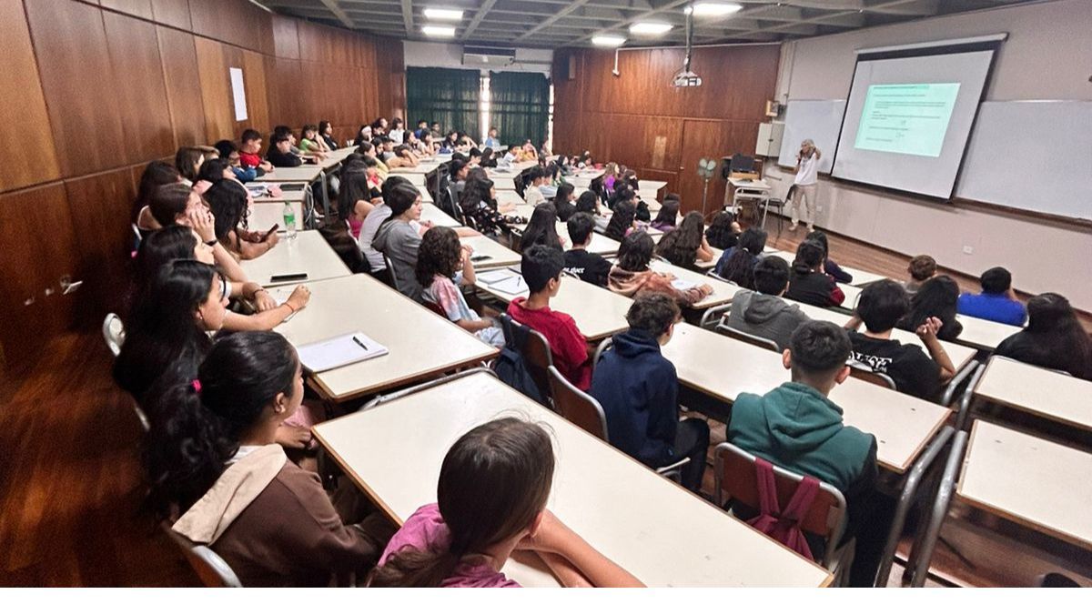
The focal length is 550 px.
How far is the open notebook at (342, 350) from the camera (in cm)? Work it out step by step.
Edge pixels: (301, 363), (379, 343)
Real size ≈ 31.8 cm
Apparent size = √((379 − 301)² + (363 − 343)²) = 81 px
Depth = focal length × real size / apparent size = 550 × 31.8 / 81 = 215.9 cm
